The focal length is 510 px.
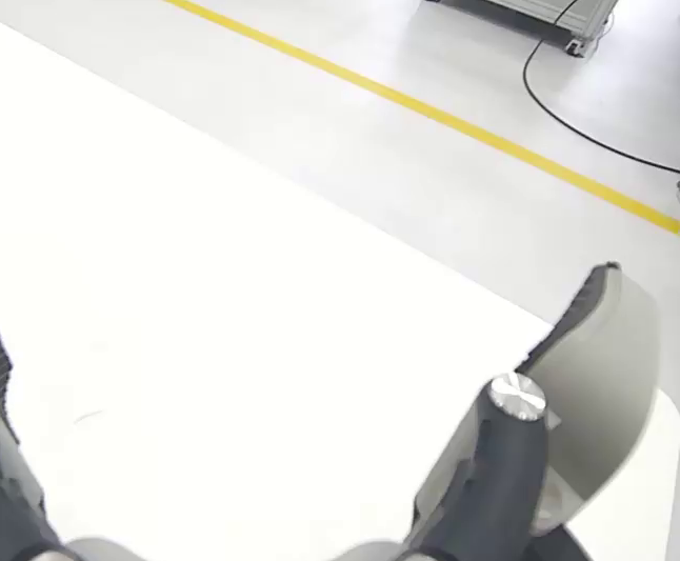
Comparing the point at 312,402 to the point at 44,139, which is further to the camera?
the point at 44,139

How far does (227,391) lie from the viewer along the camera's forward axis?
0.34 m

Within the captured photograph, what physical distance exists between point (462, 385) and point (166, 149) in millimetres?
352

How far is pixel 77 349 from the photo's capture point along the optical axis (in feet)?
1.09

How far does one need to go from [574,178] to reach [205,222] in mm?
1750

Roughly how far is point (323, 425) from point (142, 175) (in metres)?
0.29

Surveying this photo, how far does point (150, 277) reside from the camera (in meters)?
0.39

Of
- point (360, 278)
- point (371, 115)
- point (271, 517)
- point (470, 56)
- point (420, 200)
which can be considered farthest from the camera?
point (470, 56)

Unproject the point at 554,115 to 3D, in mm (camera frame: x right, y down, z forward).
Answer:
(888, -694, 2193)

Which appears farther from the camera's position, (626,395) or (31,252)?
(31,252)

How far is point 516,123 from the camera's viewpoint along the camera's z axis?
2.05 metres

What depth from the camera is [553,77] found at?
246.2cm

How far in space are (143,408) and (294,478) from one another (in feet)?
0.35

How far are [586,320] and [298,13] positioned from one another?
8.460ft

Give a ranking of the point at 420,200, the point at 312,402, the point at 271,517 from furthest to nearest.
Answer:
the point at 420,200
the point at 312,402
the point at 271,517

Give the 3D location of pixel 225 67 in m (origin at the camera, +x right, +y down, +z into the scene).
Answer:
(-0.441, -0.809, 1.820)

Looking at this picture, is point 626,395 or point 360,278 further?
point 360,278

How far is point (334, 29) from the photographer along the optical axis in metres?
2.27

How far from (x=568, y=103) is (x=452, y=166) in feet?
3.12

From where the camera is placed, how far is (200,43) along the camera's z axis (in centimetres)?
190.5

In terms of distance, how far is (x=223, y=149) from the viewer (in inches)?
19.95

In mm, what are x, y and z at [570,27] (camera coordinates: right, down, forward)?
(1180, -1301, 2650)

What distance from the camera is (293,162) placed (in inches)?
60.65
